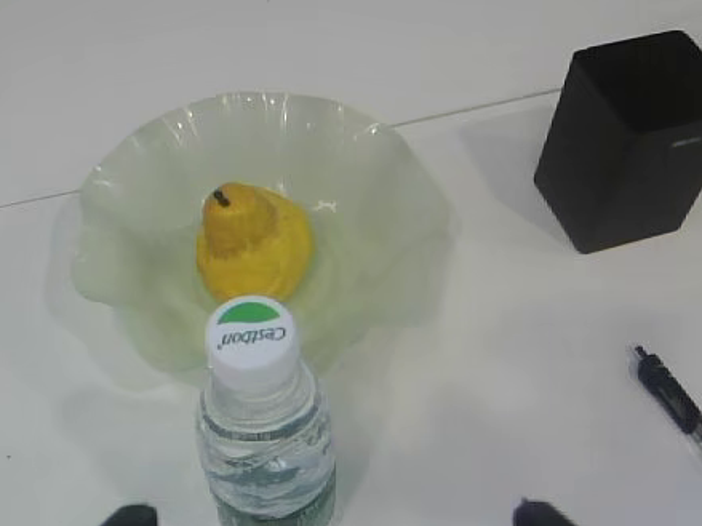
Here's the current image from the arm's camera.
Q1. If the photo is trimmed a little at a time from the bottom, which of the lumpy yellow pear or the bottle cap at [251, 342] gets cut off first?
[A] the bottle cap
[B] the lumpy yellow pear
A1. A

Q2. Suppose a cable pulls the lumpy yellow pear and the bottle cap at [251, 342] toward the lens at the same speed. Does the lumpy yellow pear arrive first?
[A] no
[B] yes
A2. A

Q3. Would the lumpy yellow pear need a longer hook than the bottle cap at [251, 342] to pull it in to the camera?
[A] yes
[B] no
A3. A

